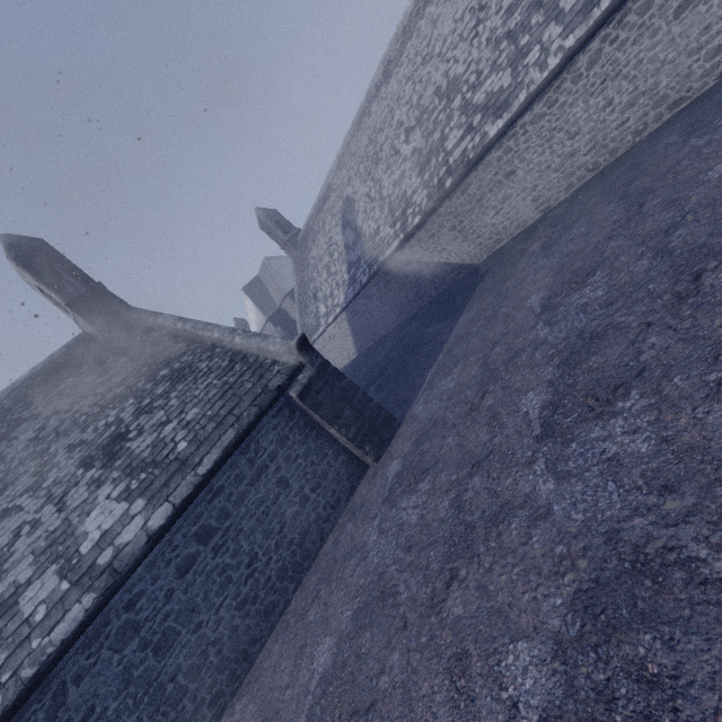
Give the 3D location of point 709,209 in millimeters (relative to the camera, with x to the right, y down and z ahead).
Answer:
(4952, -2159, 5137)

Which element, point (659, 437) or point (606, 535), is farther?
point (659, 437)

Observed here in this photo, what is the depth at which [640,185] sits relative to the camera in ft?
24.6

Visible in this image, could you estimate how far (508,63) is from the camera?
10.5 metres

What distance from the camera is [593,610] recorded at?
282cm

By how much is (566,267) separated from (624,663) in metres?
6.97

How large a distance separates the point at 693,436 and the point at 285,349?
7252 millimetres

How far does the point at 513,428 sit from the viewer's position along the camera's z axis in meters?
5.23

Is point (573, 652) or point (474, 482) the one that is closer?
point (573, 652)

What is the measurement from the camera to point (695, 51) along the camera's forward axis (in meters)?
7.91

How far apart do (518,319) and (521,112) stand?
6662 mm

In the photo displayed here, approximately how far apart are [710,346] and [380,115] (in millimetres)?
18152

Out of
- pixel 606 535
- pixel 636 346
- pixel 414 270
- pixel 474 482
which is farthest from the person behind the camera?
pixel 414 270

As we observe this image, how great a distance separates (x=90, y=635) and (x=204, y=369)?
17.9ft

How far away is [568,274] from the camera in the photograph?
287 inches

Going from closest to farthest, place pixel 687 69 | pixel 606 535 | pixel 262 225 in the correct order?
pixel 606 535 → pixel 687 69 → pixel 262 225

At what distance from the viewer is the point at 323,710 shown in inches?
172

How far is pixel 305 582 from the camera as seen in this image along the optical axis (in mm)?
7133

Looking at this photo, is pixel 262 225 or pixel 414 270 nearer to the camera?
pixel 414 270

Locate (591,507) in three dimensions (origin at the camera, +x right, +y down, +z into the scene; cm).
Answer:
(219, 139, 343)

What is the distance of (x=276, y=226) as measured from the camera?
28734mm

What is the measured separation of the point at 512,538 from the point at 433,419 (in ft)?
12.5

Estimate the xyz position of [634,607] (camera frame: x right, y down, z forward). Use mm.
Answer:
(1991, 1794, 2627)
